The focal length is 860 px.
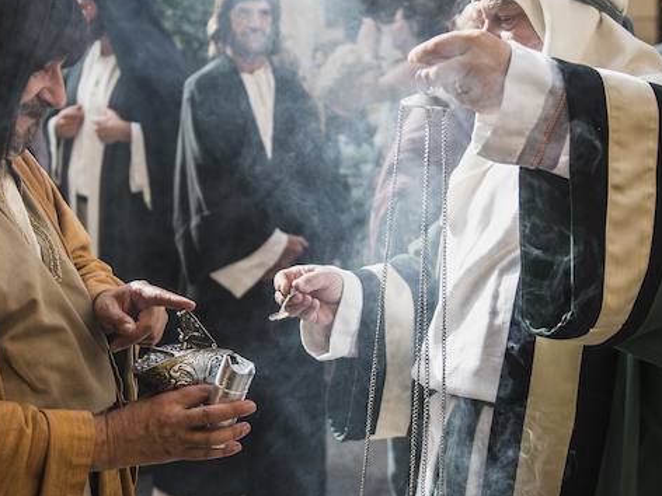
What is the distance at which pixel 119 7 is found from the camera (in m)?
4.41

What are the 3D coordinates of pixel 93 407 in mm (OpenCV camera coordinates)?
(-452, 302, 1652)

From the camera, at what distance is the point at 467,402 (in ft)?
6.42

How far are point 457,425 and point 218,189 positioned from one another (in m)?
1.99

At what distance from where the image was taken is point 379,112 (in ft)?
19.2

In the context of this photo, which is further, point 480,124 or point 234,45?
point 234,45

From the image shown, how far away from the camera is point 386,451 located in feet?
16.3

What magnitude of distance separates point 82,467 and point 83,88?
3523mm

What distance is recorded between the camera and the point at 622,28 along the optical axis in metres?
1.99

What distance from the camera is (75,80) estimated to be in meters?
4.76

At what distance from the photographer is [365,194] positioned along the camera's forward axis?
522 cm

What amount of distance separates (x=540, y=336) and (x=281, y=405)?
7.66 ft

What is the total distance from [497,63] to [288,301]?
852mm

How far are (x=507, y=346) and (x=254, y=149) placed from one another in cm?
211

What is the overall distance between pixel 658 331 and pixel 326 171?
2745mm

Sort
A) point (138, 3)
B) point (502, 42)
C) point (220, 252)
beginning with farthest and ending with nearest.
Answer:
point (138, 3), point (220, 252), point (502, 42)

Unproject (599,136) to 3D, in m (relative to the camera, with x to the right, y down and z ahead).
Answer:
(0.47, -0.20, 1.51)

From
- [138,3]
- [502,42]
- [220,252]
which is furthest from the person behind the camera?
[138,3]

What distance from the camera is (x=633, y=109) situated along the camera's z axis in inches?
60.5

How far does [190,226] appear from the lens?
148 inches

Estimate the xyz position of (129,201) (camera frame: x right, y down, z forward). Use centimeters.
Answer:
(-103, -24, 441)

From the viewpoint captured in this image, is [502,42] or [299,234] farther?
[299,234]
